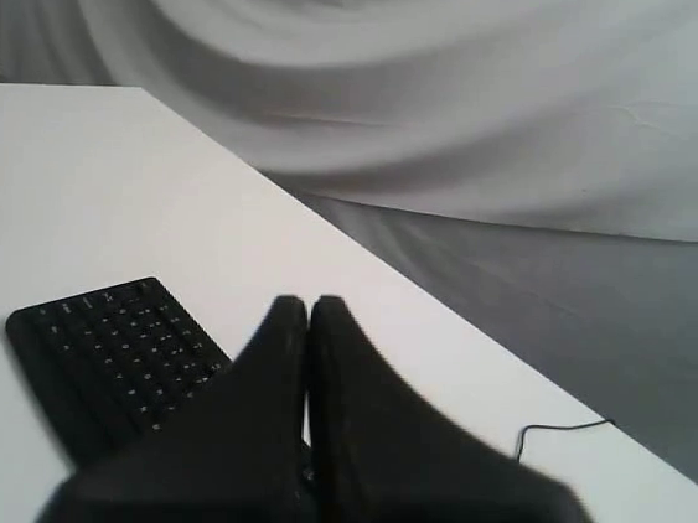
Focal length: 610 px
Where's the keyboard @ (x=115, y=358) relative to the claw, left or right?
left
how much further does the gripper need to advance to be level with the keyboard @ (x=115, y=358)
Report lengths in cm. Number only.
32.2
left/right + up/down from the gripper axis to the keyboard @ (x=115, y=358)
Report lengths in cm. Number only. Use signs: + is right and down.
[-14.7, 22.0]
